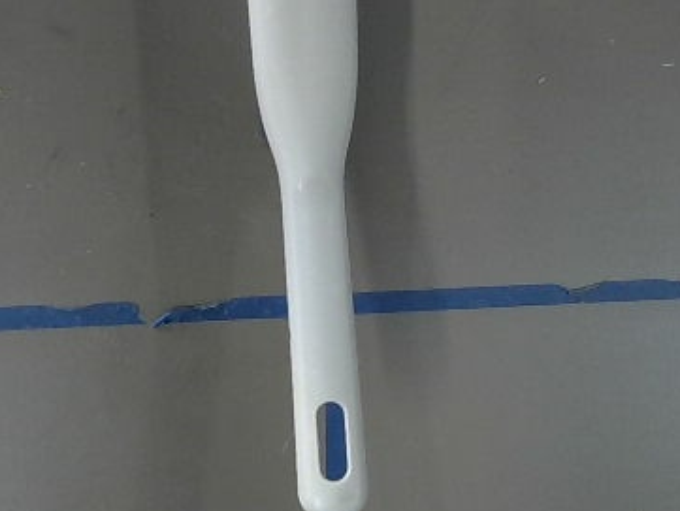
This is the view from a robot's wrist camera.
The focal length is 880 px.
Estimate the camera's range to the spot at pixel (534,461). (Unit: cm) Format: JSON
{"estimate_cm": 41.0}
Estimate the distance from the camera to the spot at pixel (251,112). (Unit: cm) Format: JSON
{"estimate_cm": 36.4}
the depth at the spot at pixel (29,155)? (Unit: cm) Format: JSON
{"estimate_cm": 35.0}
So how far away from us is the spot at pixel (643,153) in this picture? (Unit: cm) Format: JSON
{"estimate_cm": 39.7}
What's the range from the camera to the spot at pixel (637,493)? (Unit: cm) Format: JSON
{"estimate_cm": 42.2}
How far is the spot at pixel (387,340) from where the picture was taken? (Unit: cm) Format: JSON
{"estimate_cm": 38.8}
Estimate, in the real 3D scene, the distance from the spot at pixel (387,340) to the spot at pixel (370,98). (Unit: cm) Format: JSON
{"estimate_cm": 10.5}
